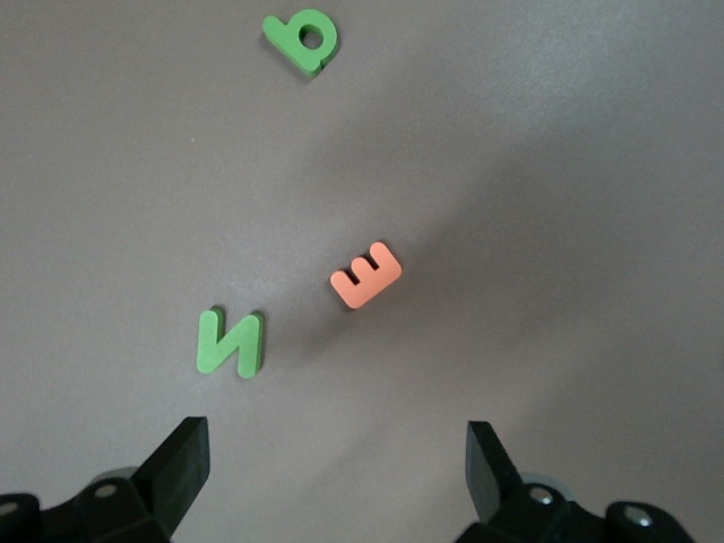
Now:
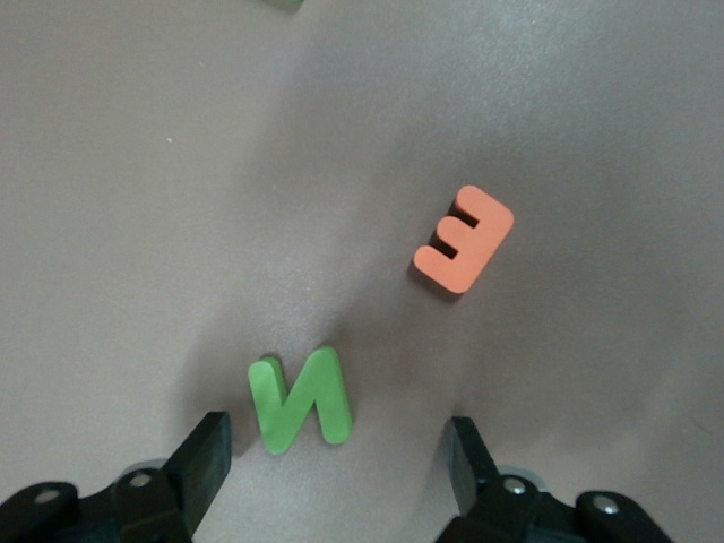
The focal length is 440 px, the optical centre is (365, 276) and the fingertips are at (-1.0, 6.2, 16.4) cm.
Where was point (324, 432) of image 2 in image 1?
[239, 368]
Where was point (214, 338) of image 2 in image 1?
[183, 284]
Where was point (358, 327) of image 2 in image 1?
[281, 309]
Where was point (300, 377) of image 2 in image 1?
[234, 328]
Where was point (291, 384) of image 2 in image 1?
[226, 331]
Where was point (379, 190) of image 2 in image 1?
[324, 223]
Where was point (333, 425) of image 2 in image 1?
[246, 365]
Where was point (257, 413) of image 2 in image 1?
[198, 343]
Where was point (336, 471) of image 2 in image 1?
[240, 395]
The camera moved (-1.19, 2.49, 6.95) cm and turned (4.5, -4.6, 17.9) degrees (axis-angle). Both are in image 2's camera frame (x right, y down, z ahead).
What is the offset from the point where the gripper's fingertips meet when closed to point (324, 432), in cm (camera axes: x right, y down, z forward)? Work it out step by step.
In image 1: (239, 368)
Lens distortion: small
Without the rotation = (239, 368) rotated by (-4.5, 4.6, -17.9) degrees = (313, 432)
Parallax in x = 313 − 324 = -11 px
Pixels from centre = 313 − 365 = -52 px
Depth = (focal length × move right − pixels from centre × move ahead) ÷ parallax = (440 × (-1.19) − (-52) × 6.95) ÷ (-11) = (-523.6 − (-361.4)) ÷ (-11) = -162.2 ÷ (-11) = 14.7 cm
Right of the camera = (x − centre x) × depth ÷ focal length = (324 − 365) × 14.7 ÷ 440 = -1.4 cm
Down from the camera = (y − centre y) × depth ÷ focal length = (432 − 276) × 14.7 ÷ 440 = 5.2 cm
Offset = (right, down, depth) − fingertips = (-1.4, 5.2, 14.7) − (-1.0, 6.2, 16.4) = (-0.4, -1.0, -1.7) cm
Would closing now pinch that exact spot? maybe
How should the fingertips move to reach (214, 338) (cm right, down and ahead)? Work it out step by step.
In image 1: (183, 284)
Lens distortion: small
Without the rotation = (183, 284) rotated by (-4.5, 4.6, -17.9) degrees = (237, 367)
Parallax in y = 367 − 338 = 29 px
Pixels from centre = 367 − 276 = 91 px
Depth = (focal length × move down − pixels from centre × move ahead) ÷ parallax = (440 × 2.49 − 91 × 6.95) ÷ 29 = (1095.6 − 632.45) ÷ 29 = 463.15 ÷ 29 = 16.0 cm
Right of the camera = (x − centre x) × depth ÷ focal length = (214 − 365) × 16.0 ÷ 440 = -5.5 cm
Down from the camera = (y − centre y) × depth ÷ focal length = (338 − 276) × 16.0 ÷ 440 = 2.3 cm
Offset = (right, down, depth) − fingertips = (-5.5, 2.3, 16.0) − (-1.0, 6.2, 16.4) = (-4.5, -3.9, -0.4) cm
Would closing now pinch that exact spot? no
